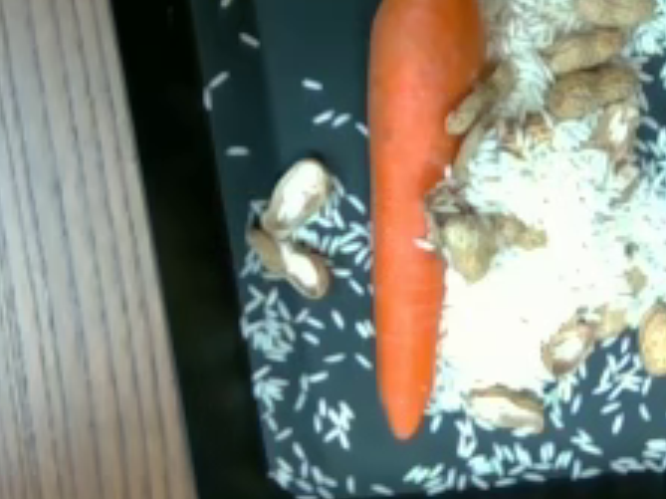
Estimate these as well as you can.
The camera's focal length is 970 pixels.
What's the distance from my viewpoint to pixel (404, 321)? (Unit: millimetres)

278 millimetres

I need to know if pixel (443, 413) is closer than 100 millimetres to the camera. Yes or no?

no

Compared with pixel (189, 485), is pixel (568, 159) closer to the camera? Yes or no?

yes

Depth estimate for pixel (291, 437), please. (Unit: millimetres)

310 millimetres

